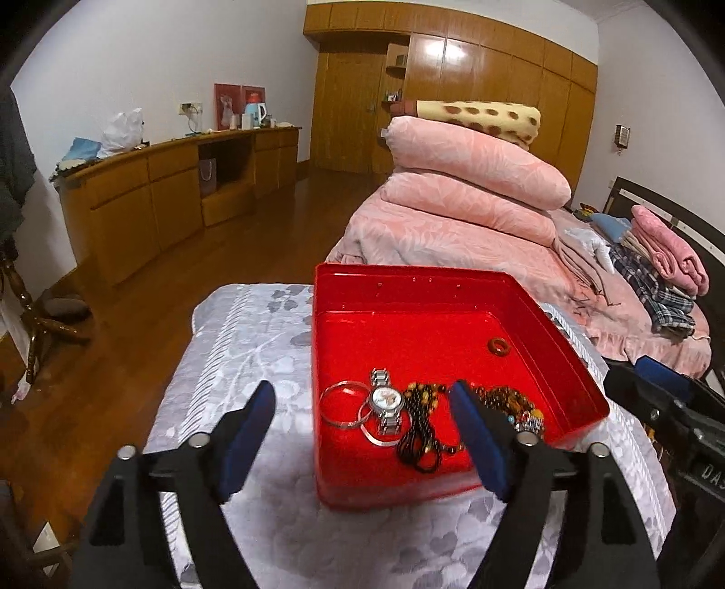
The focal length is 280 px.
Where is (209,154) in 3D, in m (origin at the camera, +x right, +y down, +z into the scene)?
(-1.042, -1.051, 1.470)

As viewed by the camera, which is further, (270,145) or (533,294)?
(270,145)

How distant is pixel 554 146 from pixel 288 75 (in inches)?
124.66

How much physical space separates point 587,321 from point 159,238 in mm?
1933

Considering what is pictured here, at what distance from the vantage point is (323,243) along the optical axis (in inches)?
63.24

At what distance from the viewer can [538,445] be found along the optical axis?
6.3 cm

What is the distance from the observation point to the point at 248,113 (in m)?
1.595

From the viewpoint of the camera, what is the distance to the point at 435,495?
0.158m

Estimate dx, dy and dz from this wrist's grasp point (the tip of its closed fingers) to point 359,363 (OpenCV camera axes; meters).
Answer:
(-0.003, 0.019, 0.144)

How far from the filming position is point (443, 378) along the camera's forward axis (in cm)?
27.0

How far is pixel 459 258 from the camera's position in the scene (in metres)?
0.692

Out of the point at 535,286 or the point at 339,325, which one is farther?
the point at 535,286

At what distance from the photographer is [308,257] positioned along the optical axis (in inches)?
57.05

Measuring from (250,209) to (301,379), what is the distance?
1994 millimetres

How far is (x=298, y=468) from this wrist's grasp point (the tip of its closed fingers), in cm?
10.9

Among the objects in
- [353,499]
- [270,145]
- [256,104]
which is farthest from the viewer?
[270,145]

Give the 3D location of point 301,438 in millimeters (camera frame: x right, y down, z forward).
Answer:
(-49, 103, 201)

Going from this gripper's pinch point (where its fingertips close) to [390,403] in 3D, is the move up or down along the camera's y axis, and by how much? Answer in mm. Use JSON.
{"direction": "down", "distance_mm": 41}

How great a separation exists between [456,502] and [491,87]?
3.458 meters

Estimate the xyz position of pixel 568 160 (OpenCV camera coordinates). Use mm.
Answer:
(2423, -1747, 2258)

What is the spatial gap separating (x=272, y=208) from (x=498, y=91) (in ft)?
8.875

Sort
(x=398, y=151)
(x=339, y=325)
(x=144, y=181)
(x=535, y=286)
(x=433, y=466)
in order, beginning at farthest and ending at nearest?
(x=144, y=181), (x=398, y=151), (x=535, y=286), (x=339, y=325), (x=433, y=466)

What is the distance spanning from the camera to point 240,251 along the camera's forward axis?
1413mm

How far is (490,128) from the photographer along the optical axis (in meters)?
0.692

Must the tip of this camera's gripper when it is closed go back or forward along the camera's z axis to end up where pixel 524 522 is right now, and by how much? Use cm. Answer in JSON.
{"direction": "back", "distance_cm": 9.3}

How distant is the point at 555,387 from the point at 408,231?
0.577m

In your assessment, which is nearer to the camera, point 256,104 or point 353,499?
point 353,499
